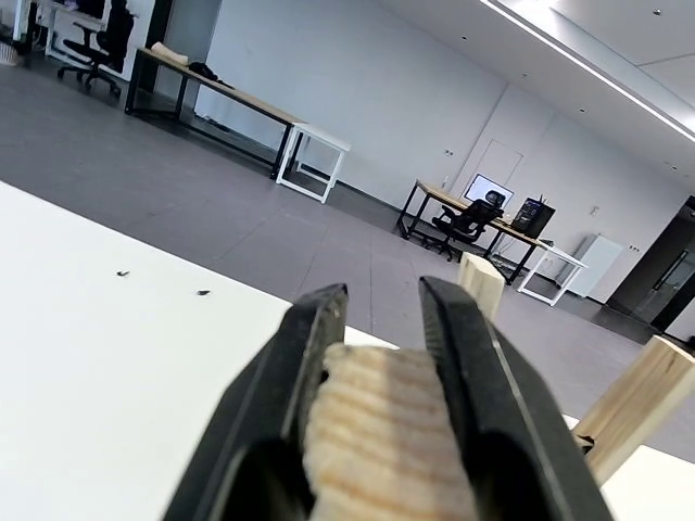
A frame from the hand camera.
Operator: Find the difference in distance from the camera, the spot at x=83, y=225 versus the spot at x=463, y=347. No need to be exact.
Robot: 38 centimetres
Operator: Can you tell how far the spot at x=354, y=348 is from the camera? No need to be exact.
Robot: 8 centimetres
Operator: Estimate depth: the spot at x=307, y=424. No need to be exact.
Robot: 7 centimetres
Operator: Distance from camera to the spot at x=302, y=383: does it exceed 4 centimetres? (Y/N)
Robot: Y
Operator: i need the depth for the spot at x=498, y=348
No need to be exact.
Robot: 7 centimetres
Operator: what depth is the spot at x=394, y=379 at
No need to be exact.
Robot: 7 centimetres
